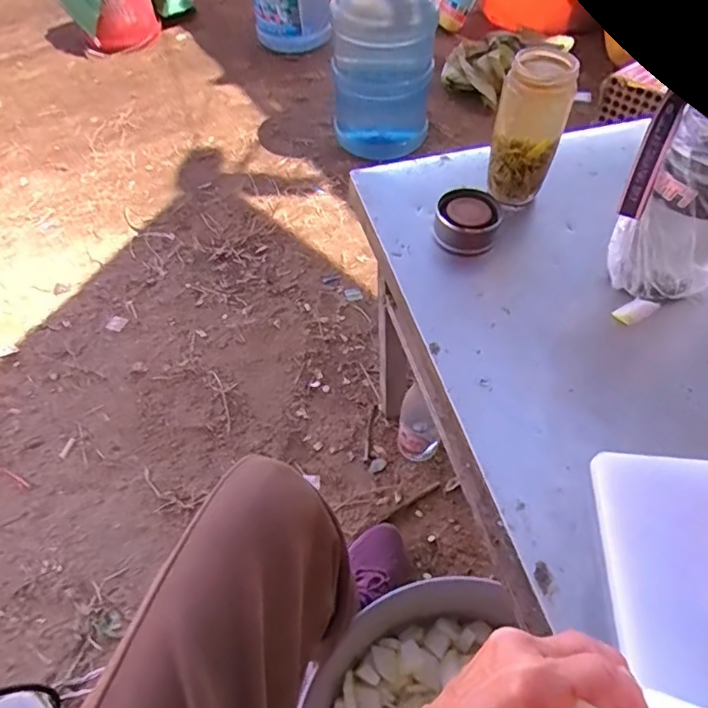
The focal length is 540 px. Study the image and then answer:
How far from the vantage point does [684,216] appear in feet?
1.527

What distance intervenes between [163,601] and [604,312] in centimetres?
47.2

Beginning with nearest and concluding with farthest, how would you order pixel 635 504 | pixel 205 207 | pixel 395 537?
1. pixel 635 504
2. pixel 395 537
3. pixel 205 207

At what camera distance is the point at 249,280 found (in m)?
1.279

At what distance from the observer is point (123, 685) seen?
0.403 meters

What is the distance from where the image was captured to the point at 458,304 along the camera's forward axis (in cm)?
53.7

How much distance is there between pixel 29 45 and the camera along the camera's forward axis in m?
2.026

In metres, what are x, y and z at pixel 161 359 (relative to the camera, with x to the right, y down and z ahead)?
(-0.399, 0.011, 1.128)

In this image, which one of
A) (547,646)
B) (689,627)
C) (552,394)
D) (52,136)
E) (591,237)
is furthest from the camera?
(52,136)

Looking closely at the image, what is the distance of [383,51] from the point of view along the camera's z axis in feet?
4.380

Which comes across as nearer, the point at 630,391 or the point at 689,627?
the point at 689,627

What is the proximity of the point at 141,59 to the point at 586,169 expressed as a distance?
76.47 inches

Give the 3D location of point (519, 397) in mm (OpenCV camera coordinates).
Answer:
(145, 38, 475)

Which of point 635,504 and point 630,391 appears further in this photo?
point 630,391

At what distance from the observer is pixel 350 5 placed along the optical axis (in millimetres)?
1277

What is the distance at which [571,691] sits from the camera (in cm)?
25.8

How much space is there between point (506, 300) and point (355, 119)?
1137 mm

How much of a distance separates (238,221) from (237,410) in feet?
1.874

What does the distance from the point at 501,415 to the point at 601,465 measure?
86mm

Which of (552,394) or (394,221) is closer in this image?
(552,394)

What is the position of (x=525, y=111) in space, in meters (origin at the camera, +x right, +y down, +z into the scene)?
(0.170, -0.240, 0.541)

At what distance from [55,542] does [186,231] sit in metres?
0.817

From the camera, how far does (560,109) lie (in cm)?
54.0
